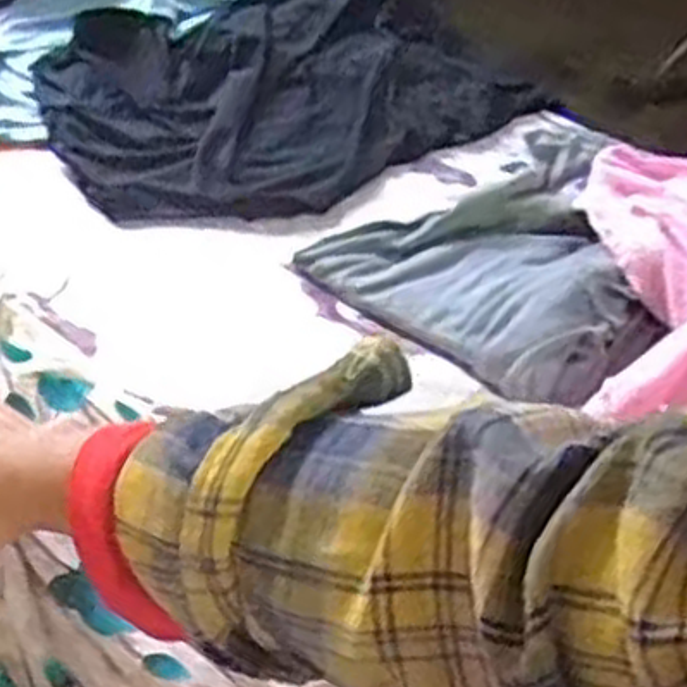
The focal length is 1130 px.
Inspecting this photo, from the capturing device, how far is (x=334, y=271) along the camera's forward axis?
782 millimetres

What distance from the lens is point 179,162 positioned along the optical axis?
877mm

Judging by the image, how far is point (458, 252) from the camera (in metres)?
0.79

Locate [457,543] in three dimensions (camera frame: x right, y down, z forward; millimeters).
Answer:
(34, 60, 341)

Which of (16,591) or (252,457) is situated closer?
(252,457)

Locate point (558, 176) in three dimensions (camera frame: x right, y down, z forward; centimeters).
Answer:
(15.8, -12.2, 92.7)

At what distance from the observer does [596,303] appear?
2.354 ft

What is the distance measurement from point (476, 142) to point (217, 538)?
0.67 metres

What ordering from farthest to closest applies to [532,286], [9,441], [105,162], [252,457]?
1. [105,162]
2. [532,286]
3. [9,441]
4. [252,457]

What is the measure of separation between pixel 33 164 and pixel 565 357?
42.3cm

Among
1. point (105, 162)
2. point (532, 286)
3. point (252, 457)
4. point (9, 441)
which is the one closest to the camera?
point (252, 457)

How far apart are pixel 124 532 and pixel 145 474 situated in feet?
0.08

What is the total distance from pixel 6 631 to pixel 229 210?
42.7cm

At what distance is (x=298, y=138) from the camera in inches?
36.52

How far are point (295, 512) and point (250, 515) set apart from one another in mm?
18

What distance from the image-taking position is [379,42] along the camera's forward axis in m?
1.09

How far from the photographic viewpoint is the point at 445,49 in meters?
1.12

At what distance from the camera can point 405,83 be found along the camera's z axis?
1.04 m

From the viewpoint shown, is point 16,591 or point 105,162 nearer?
point 16,591

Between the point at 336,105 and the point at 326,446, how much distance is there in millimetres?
631

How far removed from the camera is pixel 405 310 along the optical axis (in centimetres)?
74.6

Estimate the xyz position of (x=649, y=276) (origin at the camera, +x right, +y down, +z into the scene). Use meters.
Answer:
(0.181, -0.036, 0.734)
